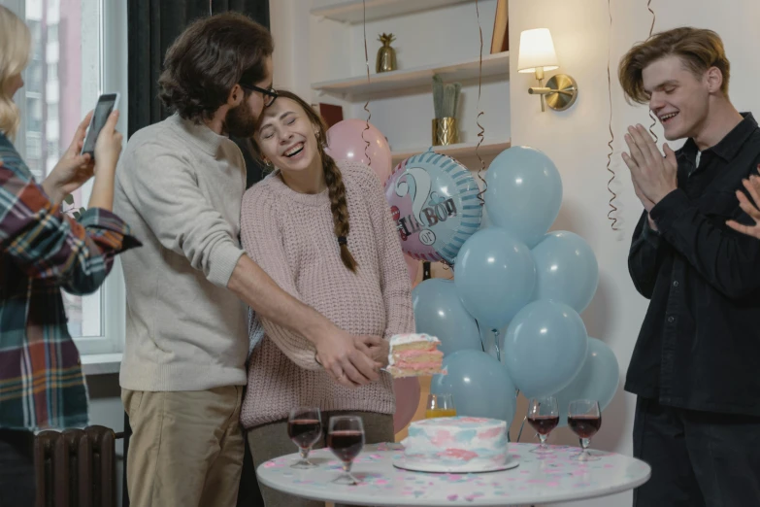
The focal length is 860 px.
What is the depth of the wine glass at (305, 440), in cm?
169.3
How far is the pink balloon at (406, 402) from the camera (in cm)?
292.8
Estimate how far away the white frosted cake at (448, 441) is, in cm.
164.6
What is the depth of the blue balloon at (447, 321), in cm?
293.9
